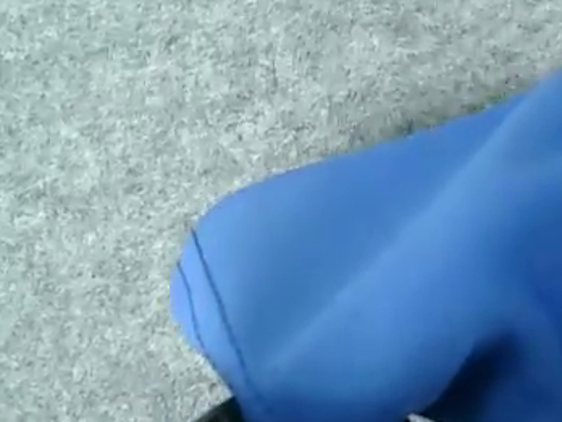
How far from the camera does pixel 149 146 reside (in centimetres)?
22.6

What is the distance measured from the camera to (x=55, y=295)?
230 mm

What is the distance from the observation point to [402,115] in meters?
0.20

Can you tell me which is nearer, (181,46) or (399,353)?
(399,353)

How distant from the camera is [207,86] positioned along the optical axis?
0.729ft

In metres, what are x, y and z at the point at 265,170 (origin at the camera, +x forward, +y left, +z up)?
(0.211, 0.004, 0.011)

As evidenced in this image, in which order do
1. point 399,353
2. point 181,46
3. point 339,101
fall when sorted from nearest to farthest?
point 399,353, point 339,101, point 181,46

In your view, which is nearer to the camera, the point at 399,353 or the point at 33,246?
the point at 399,353

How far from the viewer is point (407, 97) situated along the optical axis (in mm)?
199

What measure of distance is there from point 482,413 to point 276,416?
39 millimetres

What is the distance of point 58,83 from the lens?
242 mm

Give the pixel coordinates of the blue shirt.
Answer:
(528, 324)

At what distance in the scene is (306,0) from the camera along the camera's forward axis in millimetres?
214

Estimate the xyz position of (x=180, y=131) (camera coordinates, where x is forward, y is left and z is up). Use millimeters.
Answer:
(223, 30, 23)

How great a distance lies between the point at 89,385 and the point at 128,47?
0.339ft

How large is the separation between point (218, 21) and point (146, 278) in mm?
79

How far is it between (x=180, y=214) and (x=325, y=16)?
0.231 ft

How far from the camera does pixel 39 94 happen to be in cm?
24.3
